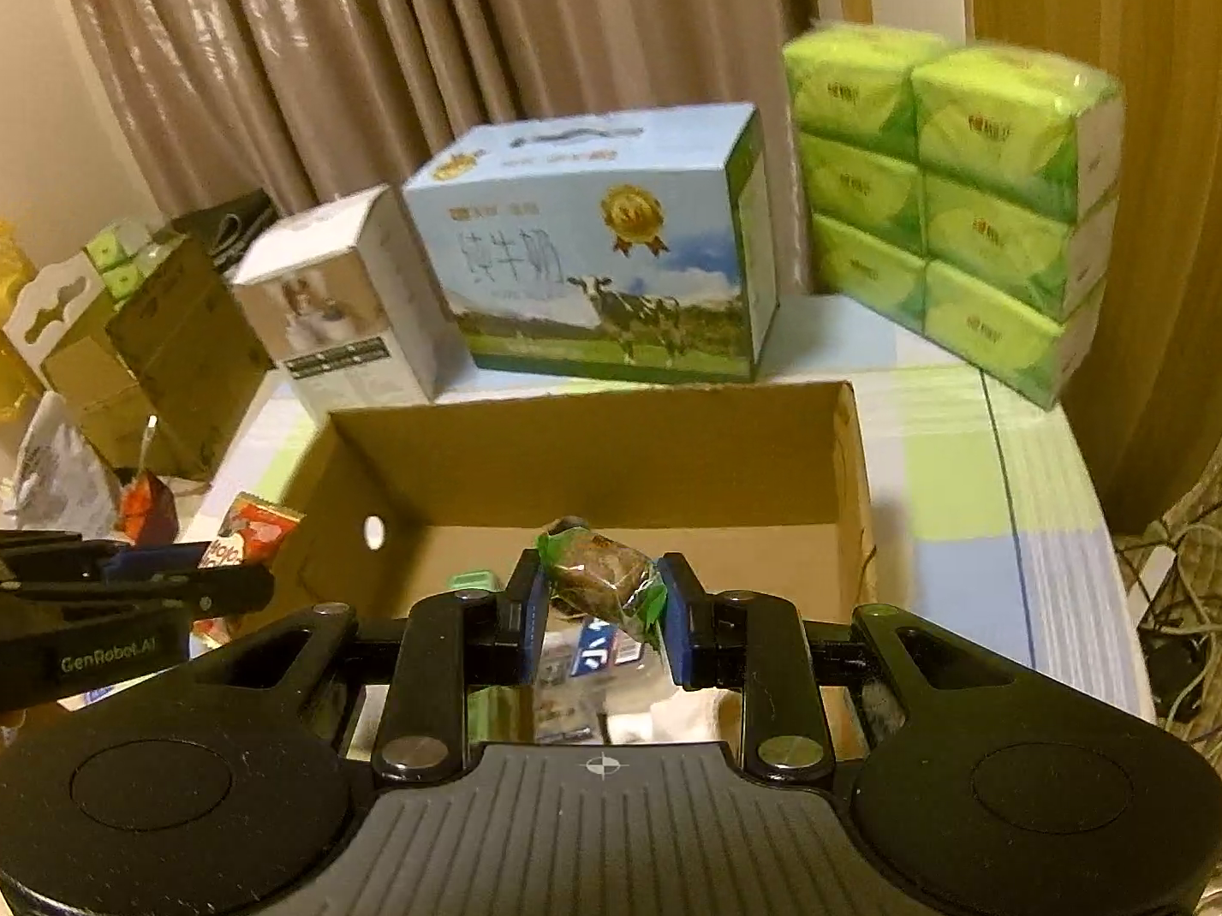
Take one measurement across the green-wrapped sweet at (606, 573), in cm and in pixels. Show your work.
Physical size: about 1.6 cm
Edges: (589, 616), (619, 542)
Apparent size = sqrt((619 - 589)^2 + (616 - 542)^2) = 80 px
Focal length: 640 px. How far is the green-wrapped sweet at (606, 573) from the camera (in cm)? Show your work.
Depth = focal length * physical size / apparent size = 640 * 1.6 / 80 = 12.8 cm
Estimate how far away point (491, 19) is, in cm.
114.4
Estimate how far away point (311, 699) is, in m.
0.066
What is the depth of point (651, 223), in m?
0.431
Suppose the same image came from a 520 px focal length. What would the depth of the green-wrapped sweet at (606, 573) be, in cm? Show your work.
Depth = focal length * physical size / apparent size = 520 * 1.6 / 80 = 10.4 cm
